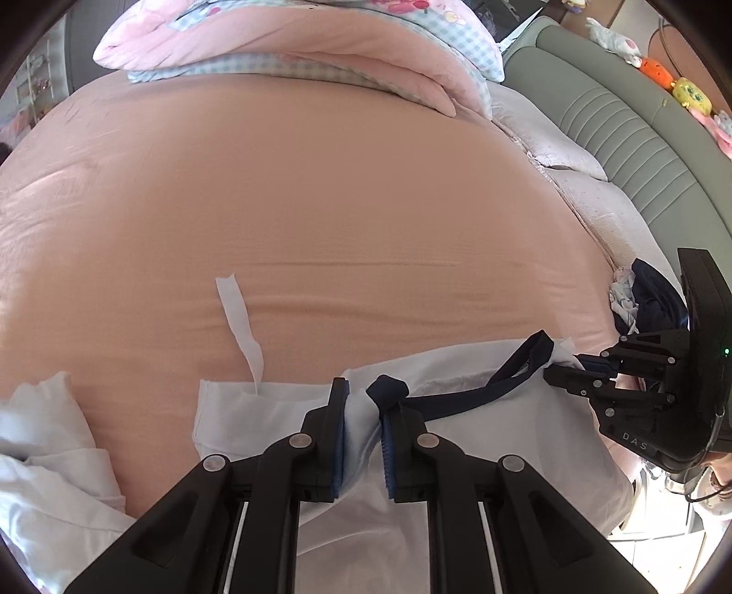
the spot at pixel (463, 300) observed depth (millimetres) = 279
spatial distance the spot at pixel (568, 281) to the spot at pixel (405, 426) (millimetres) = 433
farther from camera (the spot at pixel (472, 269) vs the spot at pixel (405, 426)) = spot at pixel (472, 269)
